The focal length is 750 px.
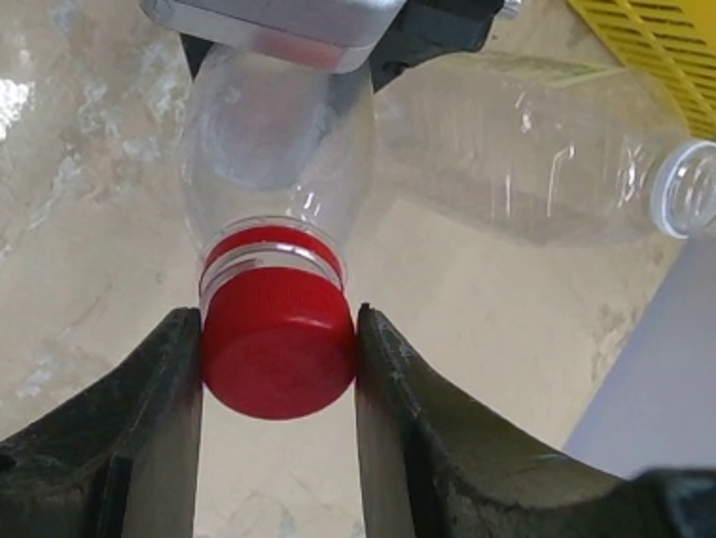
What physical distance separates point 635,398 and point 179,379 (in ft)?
2.134

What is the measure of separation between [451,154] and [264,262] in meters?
0.249

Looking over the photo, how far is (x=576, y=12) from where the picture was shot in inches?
21.34

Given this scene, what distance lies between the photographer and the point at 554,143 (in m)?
0.332

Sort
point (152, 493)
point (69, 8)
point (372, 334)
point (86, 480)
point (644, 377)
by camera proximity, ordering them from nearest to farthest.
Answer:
point (86, 480)
point (152, 493)
point (372, 334)
point (69, 8)
point (644, 377)

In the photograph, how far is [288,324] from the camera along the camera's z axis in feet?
0.439

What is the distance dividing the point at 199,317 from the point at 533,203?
0.763ft

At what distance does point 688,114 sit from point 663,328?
0.685 ft

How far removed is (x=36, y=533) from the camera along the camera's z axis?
0.050 meters

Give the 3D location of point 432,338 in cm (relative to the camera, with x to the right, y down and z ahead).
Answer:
(5.5, 5.2, 57.5)

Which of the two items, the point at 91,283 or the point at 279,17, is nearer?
the point at 279,17

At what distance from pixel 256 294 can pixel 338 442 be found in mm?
439

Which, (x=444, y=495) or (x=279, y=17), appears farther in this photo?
(x=279, y=17)

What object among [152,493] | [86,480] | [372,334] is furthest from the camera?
[372,334]

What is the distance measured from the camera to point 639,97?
0.334 meters

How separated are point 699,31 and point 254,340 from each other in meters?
0.409

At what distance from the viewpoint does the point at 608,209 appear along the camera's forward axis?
12.89 inches

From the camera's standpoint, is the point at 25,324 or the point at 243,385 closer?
the point at 243,385

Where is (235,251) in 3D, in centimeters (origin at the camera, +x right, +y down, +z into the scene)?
(-2.5, -0.4, 14.9)

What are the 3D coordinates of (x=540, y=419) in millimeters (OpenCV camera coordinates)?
(159, 132, 678)

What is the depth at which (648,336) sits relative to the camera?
705 mm

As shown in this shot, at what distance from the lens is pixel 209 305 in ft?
0.472

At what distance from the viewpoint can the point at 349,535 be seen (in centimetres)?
59.9
